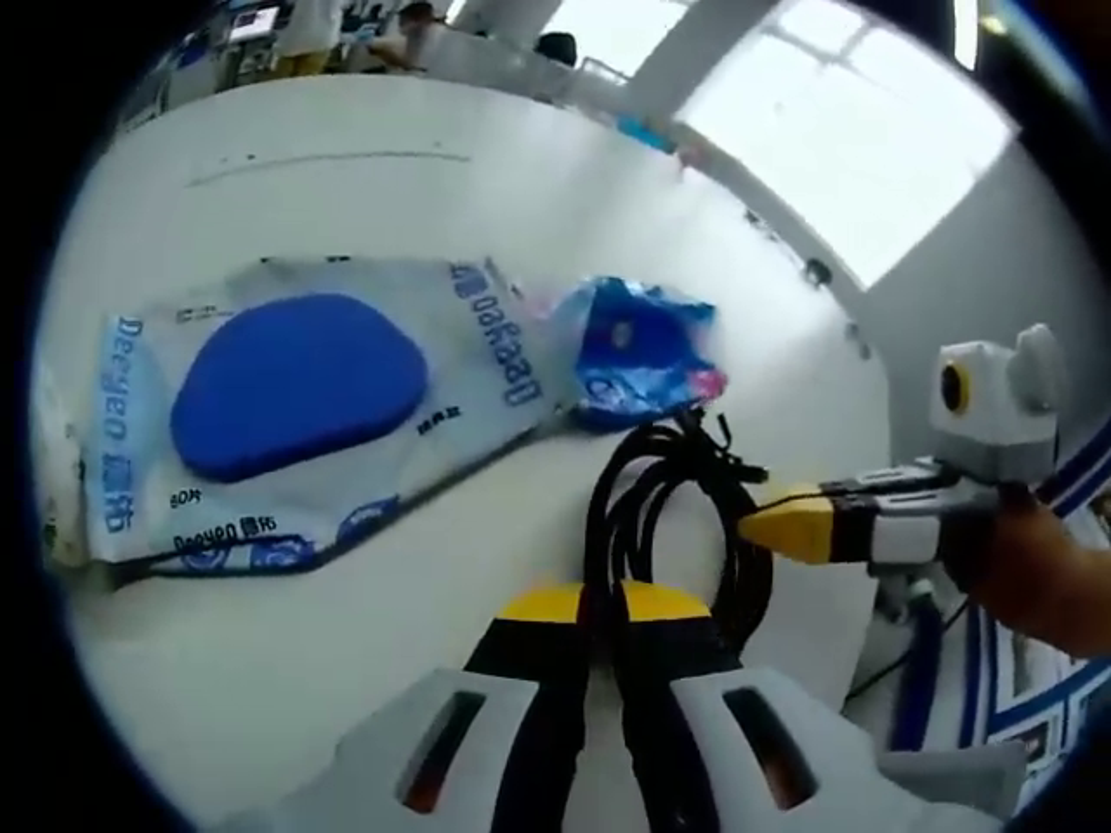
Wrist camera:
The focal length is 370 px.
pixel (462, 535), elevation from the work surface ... 0.000 m
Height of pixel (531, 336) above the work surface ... 0.022 m
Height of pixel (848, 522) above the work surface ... 0.074 m
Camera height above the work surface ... 0.129 m
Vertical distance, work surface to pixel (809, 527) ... 0.057 m
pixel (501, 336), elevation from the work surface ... 0.018 m
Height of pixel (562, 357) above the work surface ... 0.024 m
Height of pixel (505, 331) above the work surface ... 0.019 m
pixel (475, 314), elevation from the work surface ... 0.015 m
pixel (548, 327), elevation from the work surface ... 0.026 m
